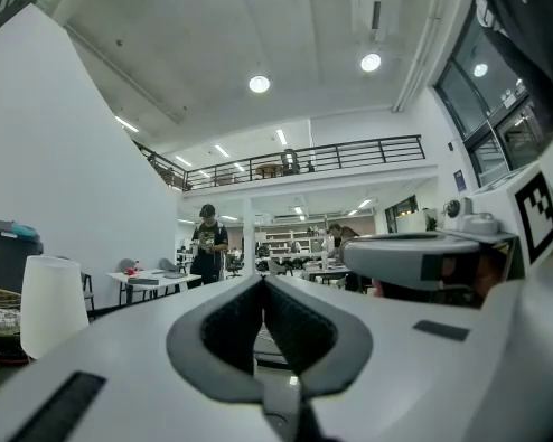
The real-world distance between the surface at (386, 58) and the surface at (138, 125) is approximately 936cm.
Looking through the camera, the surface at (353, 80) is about 407cm away.
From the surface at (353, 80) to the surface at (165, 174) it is 685cm.
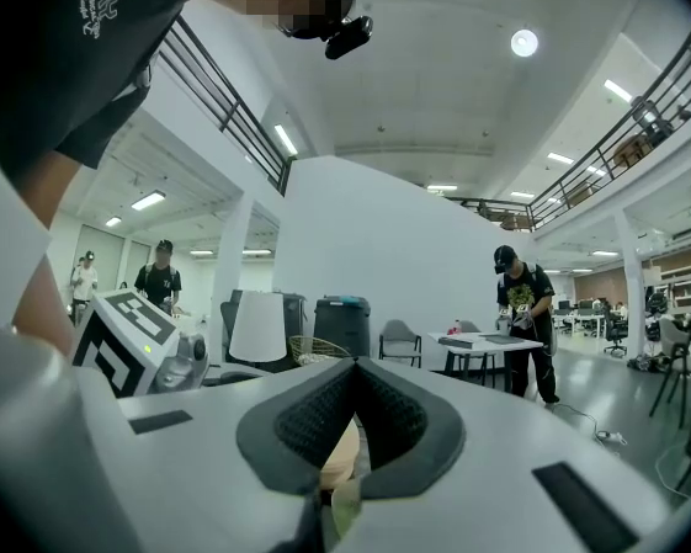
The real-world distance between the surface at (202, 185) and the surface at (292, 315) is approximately 240cm.
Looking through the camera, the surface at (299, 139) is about 483cm away.
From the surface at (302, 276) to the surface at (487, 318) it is 276cm.
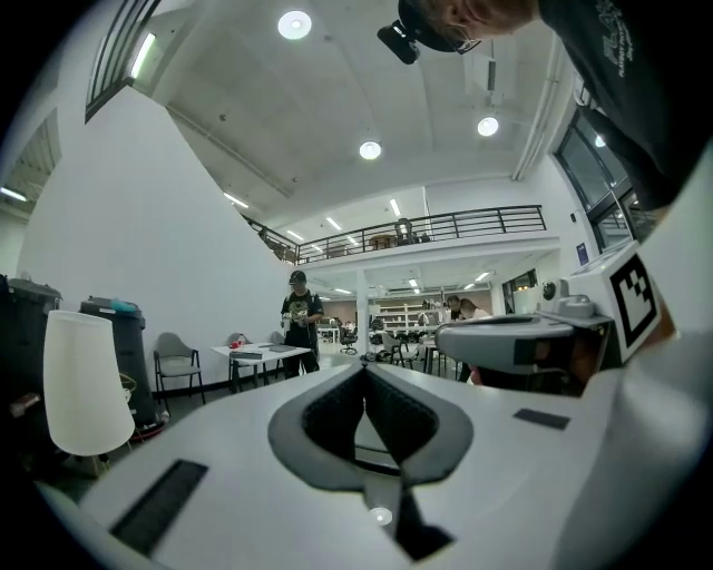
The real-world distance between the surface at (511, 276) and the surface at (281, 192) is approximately 1006cm.
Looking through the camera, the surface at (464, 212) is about 372cm away.
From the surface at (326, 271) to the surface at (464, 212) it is 408cm.
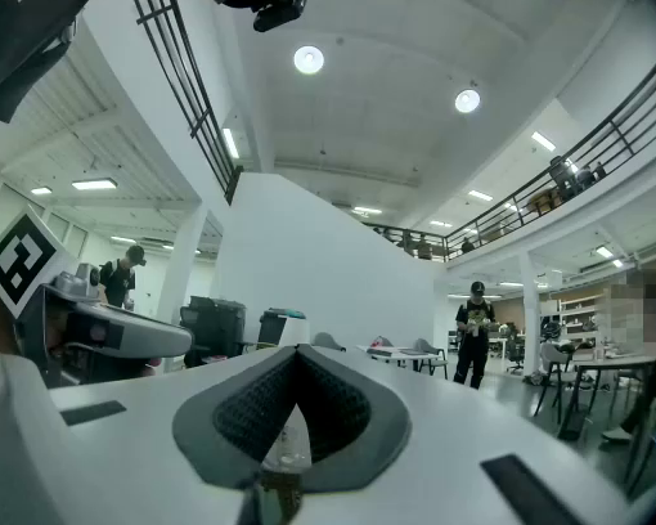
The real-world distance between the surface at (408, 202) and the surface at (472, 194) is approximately 243cm.
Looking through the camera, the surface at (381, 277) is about 338cm away.
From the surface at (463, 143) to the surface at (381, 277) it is 454cm.
